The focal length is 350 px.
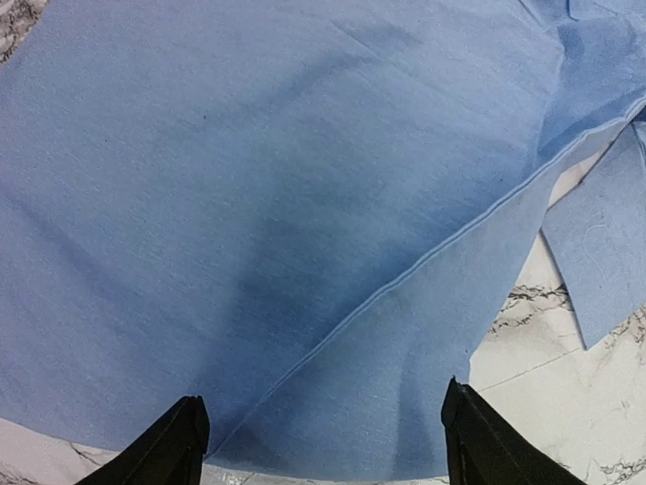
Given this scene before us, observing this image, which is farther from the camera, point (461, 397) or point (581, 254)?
point (581, 254)

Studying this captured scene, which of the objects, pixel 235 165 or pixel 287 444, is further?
pixel 235 165

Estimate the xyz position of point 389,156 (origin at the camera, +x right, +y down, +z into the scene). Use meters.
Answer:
(0.038, -0.043, 0.172)

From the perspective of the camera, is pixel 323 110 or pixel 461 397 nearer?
pixel 461 397

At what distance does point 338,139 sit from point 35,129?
189 mm

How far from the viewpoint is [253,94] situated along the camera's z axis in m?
0.17

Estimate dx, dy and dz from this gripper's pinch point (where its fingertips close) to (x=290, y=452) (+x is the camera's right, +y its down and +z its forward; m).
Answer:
(-0.012, 0.046, 0.046)

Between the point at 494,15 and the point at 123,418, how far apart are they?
0.33 meters

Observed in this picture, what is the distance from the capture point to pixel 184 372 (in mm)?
146

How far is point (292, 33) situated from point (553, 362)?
0.25m

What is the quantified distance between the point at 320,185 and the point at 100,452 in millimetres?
181

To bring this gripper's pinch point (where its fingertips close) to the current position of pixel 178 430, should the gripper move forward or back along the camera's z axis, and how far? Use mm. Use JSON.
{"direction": "back", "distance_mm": 19}

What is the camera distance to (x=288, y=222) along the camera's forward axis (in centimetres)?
16.2

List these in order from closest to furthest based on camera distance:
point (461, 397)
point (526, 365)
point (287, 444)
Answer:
point (461, 397), point (287, 444), point (526, 365)

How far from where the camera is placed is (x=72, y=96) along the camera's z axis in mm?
168

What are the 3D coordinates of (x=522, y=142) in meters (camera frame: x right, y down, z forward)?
(0.127, -0.059, 0.182)

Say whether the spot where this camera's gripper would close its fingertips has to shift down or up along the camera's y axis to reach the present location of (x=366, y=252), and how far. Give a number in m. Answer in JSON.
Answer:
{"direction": "up", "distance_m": 0.046}

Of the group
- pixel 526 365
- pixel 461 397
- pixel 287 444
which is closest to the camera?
pixel 461 397

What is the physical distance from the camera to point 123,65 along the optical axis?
174 mm

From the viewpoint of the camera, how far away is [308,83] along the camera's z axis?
17.6cm

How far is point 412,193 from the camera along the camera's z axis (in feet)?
0.56

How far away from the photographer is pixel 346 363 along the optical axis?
0.15m

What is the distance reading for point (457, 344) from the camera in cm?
15.8

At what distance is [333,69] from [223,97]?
0.06 meters

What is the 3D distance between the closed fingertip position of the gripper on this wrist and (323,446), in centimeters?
6.4

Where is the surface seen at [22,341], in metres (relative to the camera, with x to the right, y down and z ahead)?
(-0.163, 0.056, 0.140)

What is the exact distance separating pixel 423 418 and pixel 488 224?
0.10 metres
